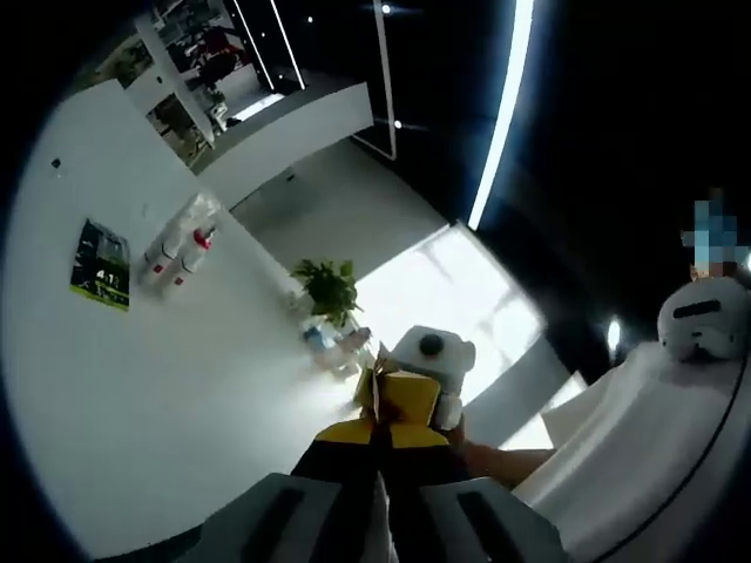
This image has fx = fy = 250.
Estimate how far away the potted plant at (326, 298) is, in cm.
122.1
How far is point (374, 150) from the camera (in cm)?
322.2
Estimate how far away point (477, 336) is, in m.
2.504
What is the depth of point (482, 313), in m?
2.565
